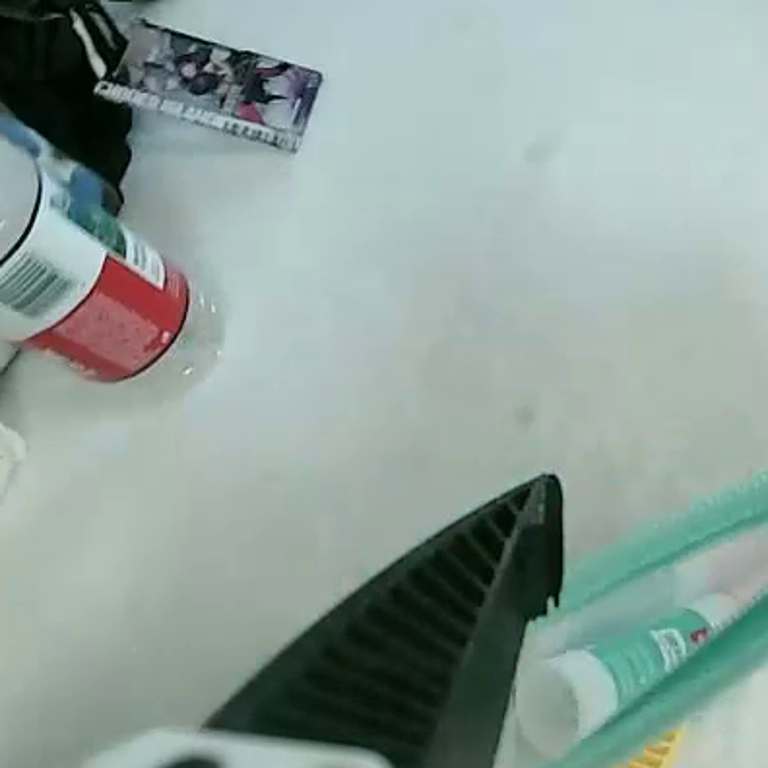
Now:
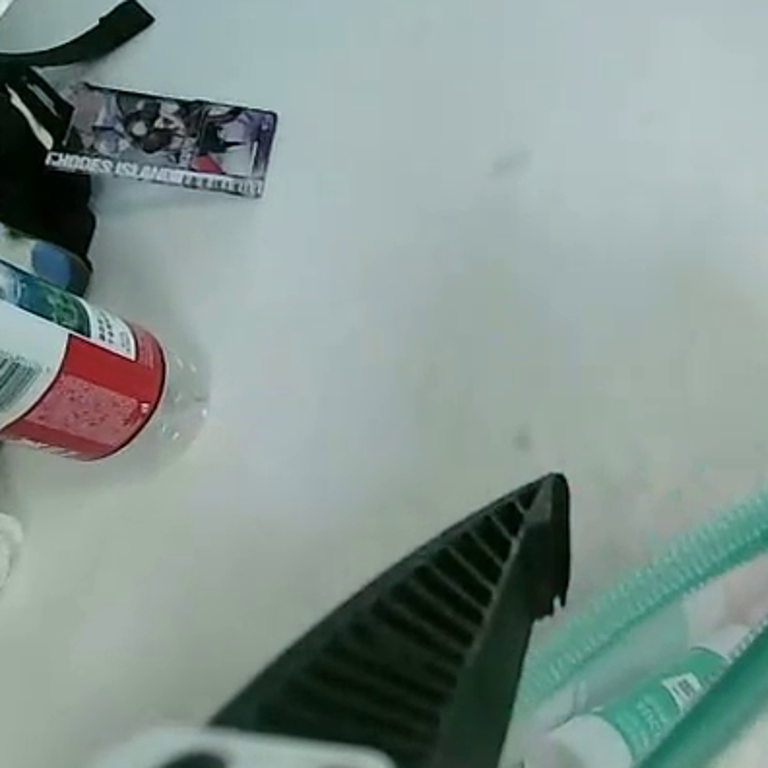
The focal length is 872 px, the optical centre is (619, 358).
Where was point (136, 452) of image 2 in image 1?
[150, 381]
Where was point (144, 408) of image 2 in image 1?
[164, 337]
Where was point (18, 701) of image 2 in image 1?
[0, 608]
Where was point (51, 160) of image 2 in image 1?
[100, 88]
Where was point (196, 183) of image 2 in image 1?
[237, 130]
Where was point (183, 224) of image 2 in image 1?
[218, 168]
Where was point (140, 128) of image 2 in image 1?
[190, 70]
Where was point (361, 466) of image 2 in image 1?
[367, 417]
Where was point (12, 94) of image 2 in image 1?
[76, 19]
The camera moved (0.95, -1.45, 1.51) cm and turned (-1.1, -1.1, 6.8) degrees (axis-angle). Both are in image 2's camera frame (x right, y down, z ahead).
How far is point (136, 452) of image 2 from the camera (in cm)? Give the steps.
Same point in image 1: (150, 381)
Lens distortion: small
Without the rotation = (150, 381) rotated by (1.1, 1.1, -6.8) degrees = (177, 418)
Shift in x = 177 − 136 = 41 px
Pixels from centre = 177 − 619 = -442 px
Depth = (focal length × move right − pixels from centre × move ahead) ÷ shift = (872 × 0.95 − (-442) × 1.51) ÷ 41 = (828.4 − (-667.42)) ÷ 41 = 1495.82 ÷ 41 = 36.5 cm
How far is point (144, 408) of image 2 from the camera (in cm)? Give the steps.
Same point in image 1: (164, 337)
Lens distortion: small
Without the rotation = (164, 337) rotated by (1.1, 1.1, -6.8) degrees = (185, 373)
Shift in x = 185 − 144 = 41 px
Pixels from centre = 185 − 619 = -434 px
Depth = (focal length × move right − pixels from centre × move ahead) ÷ shift = (872 × 0.95 − (-434) × 1.51) ÷ 41 = (828.4 − (-655.34)) ÷ 41 = 1483.74 ÷ 41 = 36.2 cm
